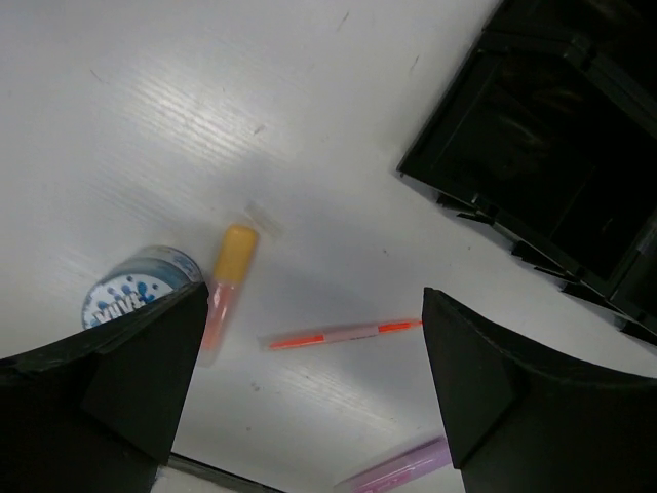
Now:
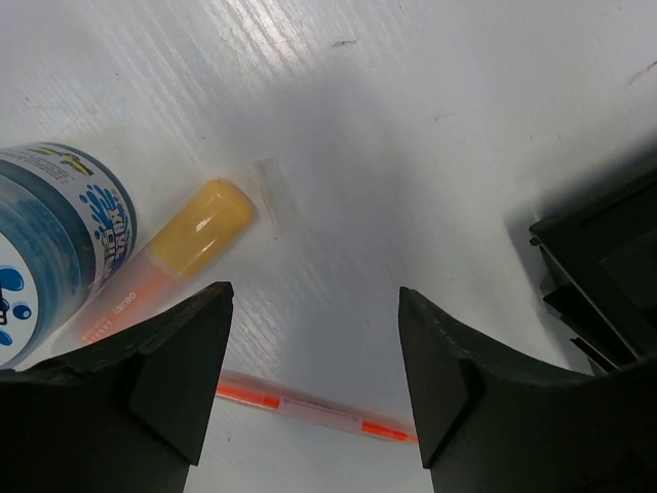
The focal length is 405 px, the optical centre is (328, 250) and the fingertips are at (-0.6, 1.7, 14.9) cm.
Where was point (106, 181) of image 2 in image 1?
[176, 253]
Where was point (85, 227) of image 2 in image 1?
[183, 271]
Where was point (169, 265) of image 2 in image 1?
[227, 281]
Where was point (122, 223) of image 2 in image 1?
[194, 269]
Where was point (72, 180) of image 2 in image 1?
[166, 255]
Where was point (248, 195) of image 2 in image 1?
[249, 226]
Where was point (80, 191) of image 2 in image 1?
[172, 259]
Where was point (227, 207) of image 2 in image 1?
[243, 237]
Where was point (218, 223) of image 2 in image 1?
[242, 247]
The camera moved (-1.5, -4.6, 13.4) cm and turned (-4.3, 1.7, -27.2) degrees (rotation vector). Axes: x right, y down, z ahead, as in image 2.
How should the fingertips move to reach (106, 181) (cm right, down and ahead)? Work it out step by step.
Match in image 1: (176, 253)
Lens distortion: small
With the camera's turn undone = (176, 253) rotated by (4.3, -1.7, 27.2) degrees = (184, 149)
Disparity in x = 184 - 106 = 78 px
Pixels from centre = 184 - 328 = -144 px
Depth = (focal length × move right - pixels from centre × move ahead) / disparity = (405 × (-1.5) - (-144) × 13.4) / 78 = (-607.5 - (-1929.6)) / 78 = 1322.1 / 78 = 16.9 cm
Right of the camera = (x - centre x) × depth / focal length = (106 - 328) × 16.9 / 405 = -9.3 cm
Down from the camera = (y - centre y) × depth / focal length = (181 - 250) × 16.9 / 405 = -2.9 cm
Offset = (right, down, depth) - fingertips = (-9.3, -2.9, 16.9) - (-0.6, 1.7, 14.9) = (-8.7, -4.6, 2.0) cm
Would the fingertips close on that exact spot? no
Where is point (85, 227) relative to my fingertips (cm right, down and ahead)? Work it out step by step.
Match in image 1: (183, 271)
Lens distortion: small
With the camera's turn undone = (183, 271) rotated by (4.3, -1.7, 27.2) degrees = (183, 169)
Disparity in x = 183 - 85 = 98 px
Pixels from centre = 183 - 328 = -145 px
Depth = (focal length × move right - pixels from centre × move ahead) / disparity = (405 × (-1.5) - (-145) × 13.4) / 98 = (-607.5 - (-1943)) / 98 = 1335.5 / 98 = 13.6 cm
Right of the camera = (x - centre x) × depth / focal length = (85 - 328) × 13.6 / 405 = -8.2 cm
Down from the camera = (y - centre y) × depth / focal length = (227 - 250) × 13.6 / 405 = -0.8 cm
Offset = (right, down, depth) - fingertips = (-8.2, -0.8, 13.6) - (-0.6, 1.7, 14.9) = (-7.6, -2.5, -1.3) cm
Would the fingertips close on that exact spot? no
